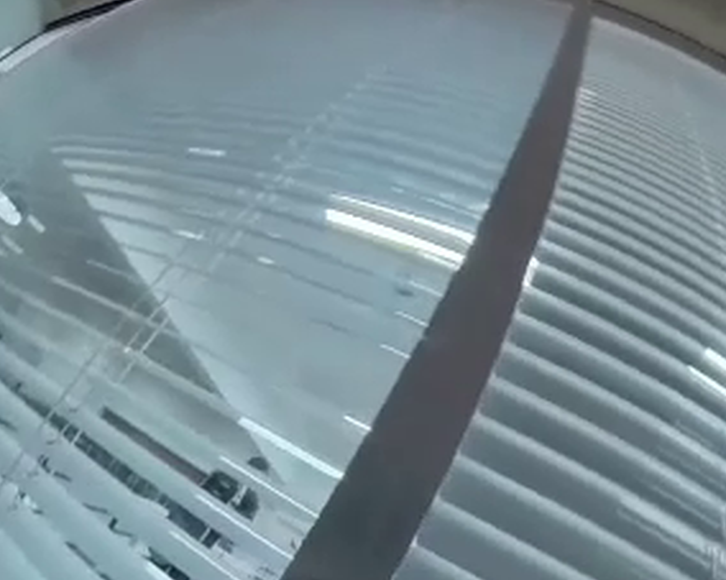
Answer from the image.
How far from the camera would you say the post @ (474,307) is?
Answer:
16.5 cm.
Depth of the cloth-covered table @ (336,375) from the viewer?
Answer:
I can't tell, because I don't see any cloth-covered table.
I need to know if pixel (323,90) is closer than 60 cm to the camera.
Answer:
Yes.
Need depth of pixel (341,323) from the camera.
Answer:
18.1 cm.
